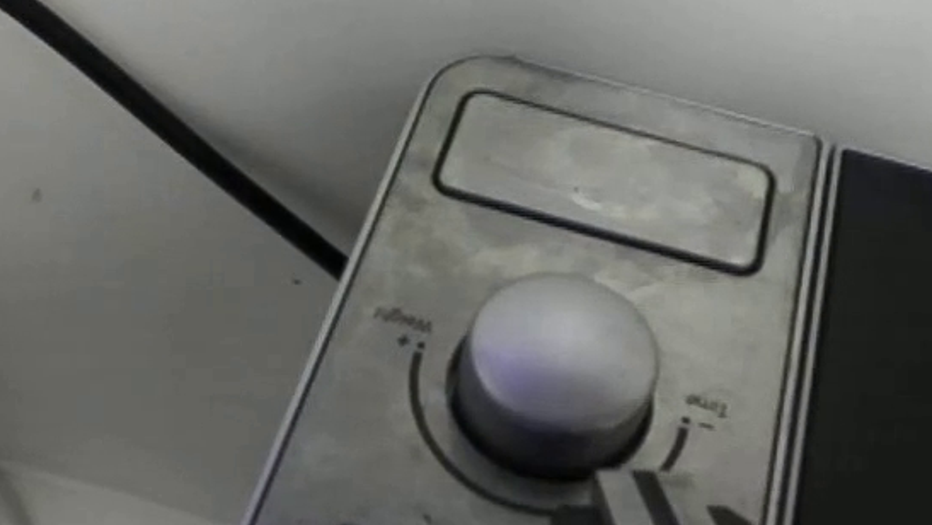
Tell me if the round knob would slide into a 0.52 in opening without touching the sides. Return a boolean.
False

